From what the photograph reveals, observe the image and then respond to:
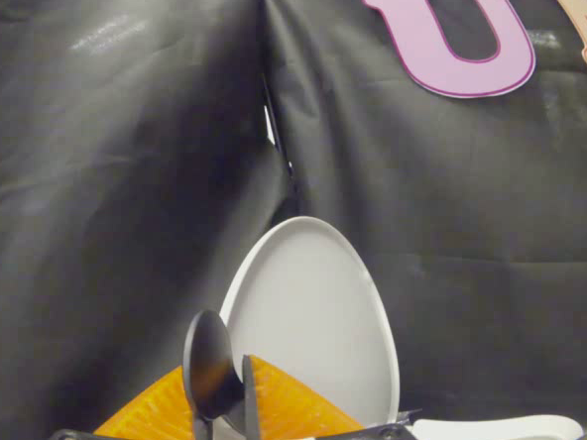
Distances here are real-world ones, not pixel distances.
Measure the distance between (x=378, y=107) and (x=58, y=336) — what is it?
2.030 ft

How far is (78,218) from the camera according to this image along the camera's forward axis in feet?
0.847

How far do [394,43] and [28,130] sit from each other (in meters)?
0.622

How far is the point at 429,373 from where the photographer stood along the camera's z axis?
0.584 m

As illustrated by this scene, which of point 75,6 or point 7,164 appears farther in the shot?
point 75,6

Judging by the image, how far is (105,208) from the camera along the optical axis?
0.917 feet

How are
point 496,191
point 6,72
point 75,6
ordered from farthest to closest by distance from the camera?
point 496,191, point 75,6, point 6,72

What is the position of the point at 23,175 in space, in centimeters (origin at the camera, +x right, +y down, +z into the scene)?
(-25.8, -5.0, 22.4)

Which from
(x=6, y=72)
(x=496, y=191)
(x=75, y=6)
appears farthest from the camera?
(x=496, y=191)

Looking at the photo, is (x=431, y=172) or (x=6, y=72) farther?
(x=431, y=172)

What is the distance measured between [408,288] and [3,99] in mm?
717

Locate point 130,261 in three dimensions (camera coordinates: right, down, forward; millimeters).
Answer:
(-164, 50, 294)

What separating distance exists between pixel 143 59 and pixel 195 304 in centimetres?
36.0

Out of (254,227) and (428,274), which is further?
(428,274)

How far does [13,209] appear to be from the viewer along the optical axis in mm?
214

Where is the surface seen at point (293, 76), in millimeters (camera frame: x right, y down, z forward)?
(10, -300, 533)

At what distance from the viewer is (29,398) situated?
17.6 cm

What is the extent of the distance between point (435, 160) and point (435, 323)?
0.361 metres

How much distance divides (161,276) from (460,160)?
52.5cm

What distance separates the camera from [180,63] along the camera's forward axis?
364 millimetres

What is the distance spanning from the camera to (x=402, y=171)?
55.4 cm

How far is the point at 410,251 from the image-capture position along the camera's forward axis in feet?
1.880

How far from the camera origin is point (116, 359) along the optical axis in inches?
10.35
